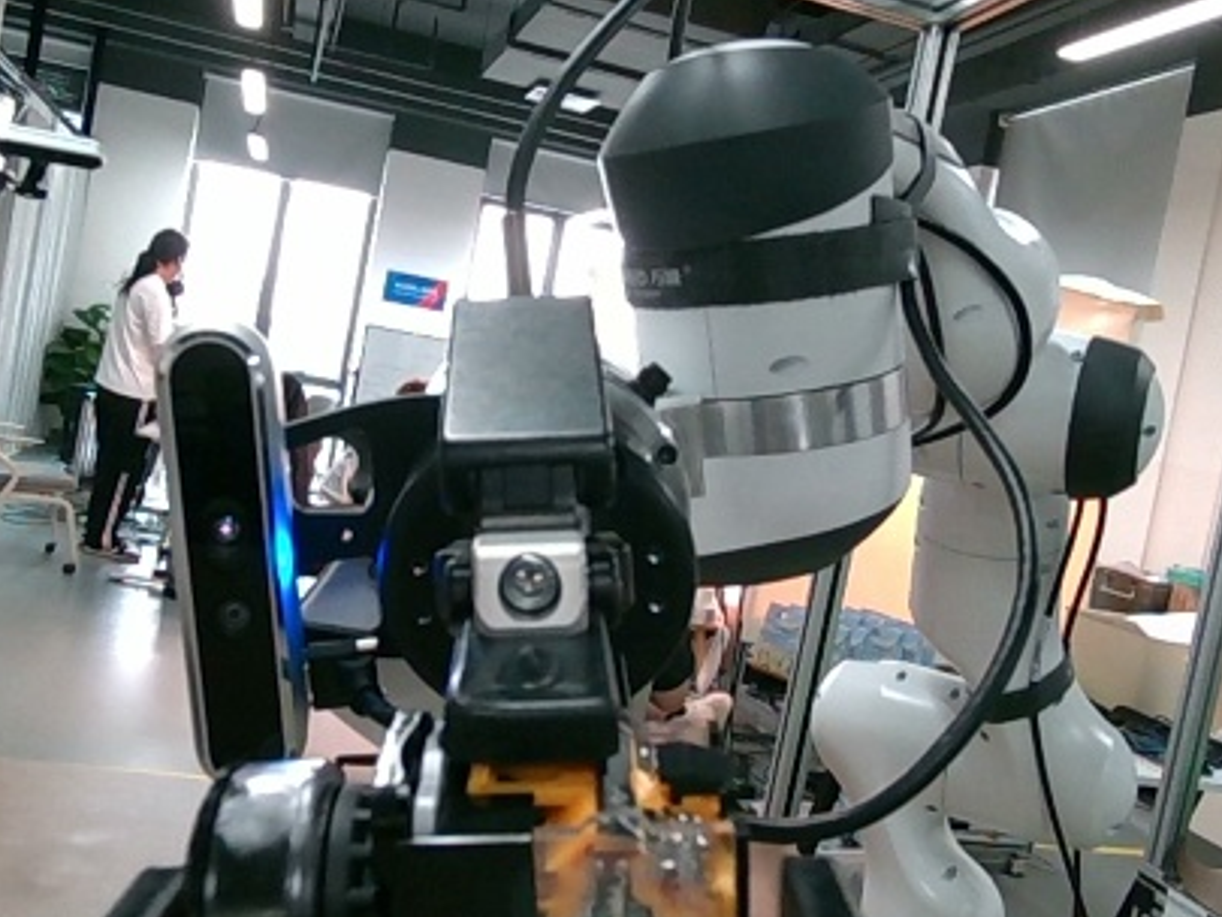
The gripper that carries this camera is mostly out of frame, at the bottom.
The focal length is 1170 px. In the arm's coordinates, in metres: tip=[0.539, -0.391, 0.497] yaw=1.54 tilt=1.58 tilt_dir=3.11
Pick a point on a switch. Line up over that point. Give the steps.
Switch: pixel (559, 909)
Going straight down, the gripper lands at: (494, 897)
Error right in the picture ≈ 0.008 m
Error up in the picture ≈ -0.021 m
Picture right, in the arm's axes = (cos(yaw), sin(yaw)) = (cos(1.54), sin(1.54)) = (0.031, 1.000)
Picture up, in the arm's axes = (-sin(yaw), cos(yaw)) = (-1.000, 0.031)
Move = error right × picture right + error up × picture up = 0.008 × (0.031, 1.000) + (-0.021) × (-1.000, 0.031) = (0.021, 0.007) m
New position = tip + move = (0.539, -0.391) + (0.021, 0.007) = (0.560, -0.384) m
Distance to move = √(0.021² + 0.007²) = 0.022 m
Lined up already (within 0.02 m)? 0.022 ≥ 0.02, so no
